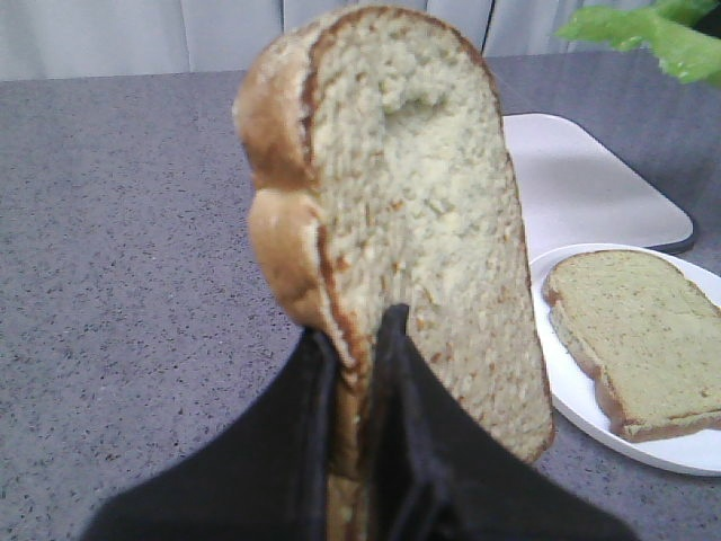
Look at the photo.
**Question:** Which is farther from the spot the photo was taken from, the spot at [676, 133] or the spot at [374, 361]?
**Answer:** spot at [676, 133]

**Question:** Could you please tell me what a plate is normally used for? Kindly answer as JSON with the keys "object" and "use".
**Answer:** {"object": "plate", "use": "holding and serving food"}

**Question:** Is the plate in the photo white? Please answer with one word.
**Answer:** Yes

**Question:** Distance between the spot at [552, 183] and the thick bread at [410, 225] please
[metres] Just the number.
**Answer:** 0.423

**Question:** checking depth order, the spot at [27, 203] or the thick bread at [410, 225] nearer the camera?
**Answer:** thick bread at [410, 225]

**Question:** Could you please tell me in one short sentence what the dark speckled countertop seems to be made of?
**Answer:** It seems to be made of stone, or a material that looks like stone.

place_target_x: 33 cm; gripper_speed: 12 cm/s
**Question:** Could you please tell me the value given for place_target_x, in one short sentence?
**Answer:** The value given for place_target_x is 33 cm.

